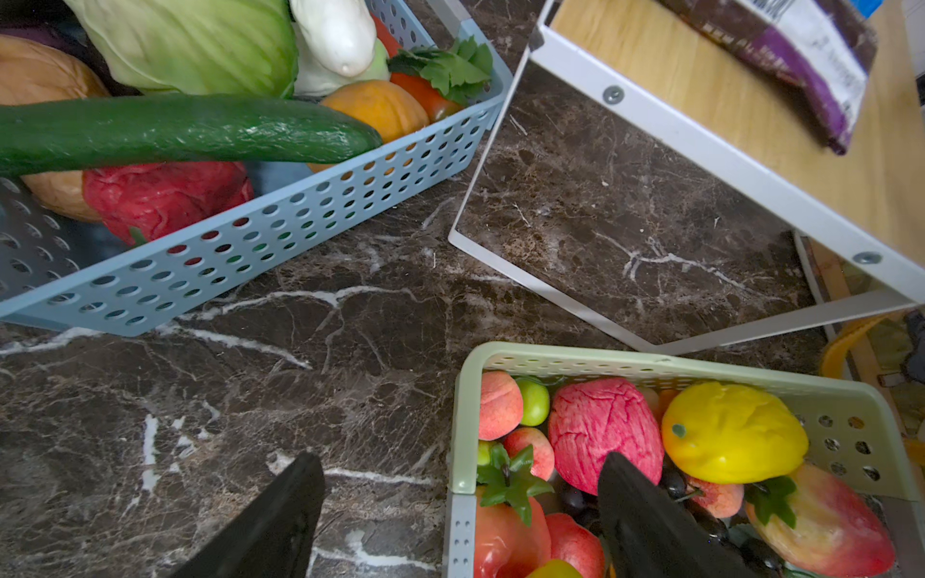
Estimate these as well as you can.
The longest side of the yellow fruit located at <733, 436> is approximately 9.0 cm.
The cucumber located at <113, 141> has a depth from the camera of 14.8 cm.
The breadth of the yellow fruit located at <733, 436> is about 5.6 cm.
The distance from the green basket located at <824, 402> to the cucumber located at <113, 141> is 45.8 cm.
